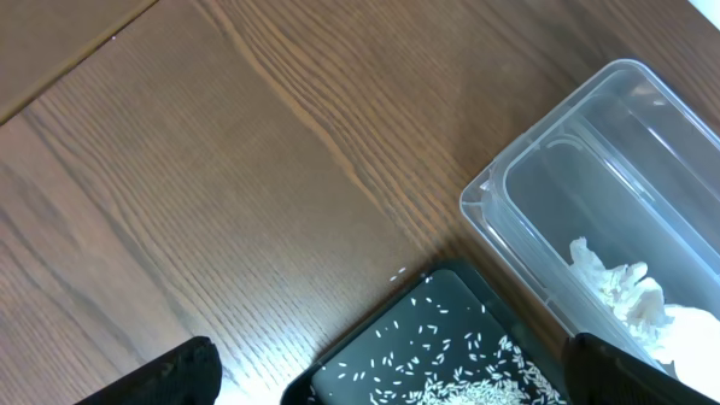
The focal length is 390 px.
> The white tissue at pixel (677, 330): nearer than 70 cm to the end effector's fingertips?
Yes
